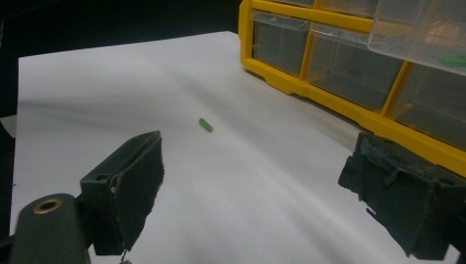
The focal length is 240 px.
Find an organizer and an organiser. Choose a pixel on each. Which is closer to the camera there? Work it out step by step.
Organizer: pixel (304, 51), depth: about 33.0 cm
Organiser: pixel (352, 72), depth: about 28.8 cm
Depths: 28.8 < 33.0
Closer to the camera: organiser
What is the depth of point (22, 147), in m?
0.257
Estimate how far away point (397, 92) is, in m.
0.252
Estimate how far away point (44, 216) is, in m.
0.058
